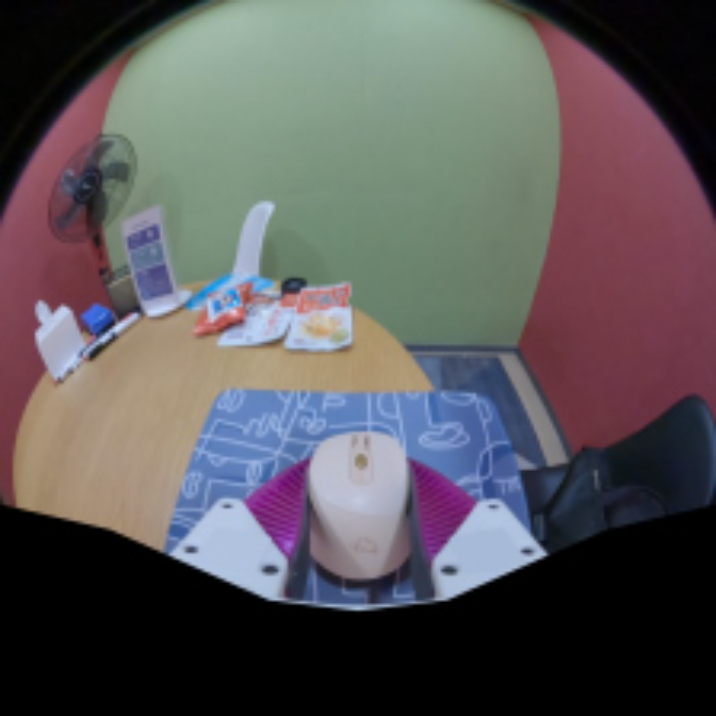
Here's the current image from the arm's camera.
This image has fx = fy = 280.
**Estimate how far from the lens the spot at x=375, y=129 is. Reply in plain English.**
The range from the camera to the spot at x=375, y=129 is 0.810 m.

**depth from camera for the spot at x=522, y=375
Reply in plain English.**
The range from the camera to the spot at x=522, y=375 is 1.375 m.

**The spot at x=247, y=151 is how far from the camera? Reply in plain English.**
The picture puts the spot at x=247, y=151 at a depth of 0.838 m.

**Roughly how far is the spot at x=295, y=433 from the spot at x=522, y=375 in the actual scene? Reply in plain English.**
The real-world distance between the spot at x=295, y=433 and the spot at x=522, y=375 is approximately 1.493 m.

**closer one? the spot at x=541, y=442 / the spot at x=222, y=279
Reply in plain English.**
Of the spot at x=541, y=442 and the spot at x=222, y=279, the shallower in depth is the spot at x=222, y=279.

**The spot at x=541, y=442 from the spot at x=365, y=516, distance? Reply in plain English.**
The distance separating the spot at x=541, y=442 and the spot at x=365, y=516 is roughly 1.281 m.

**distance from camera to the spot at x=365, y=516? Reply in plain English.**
Along the camera's viewing axis, the spot at x=365, y=516 is 0.111 m out.

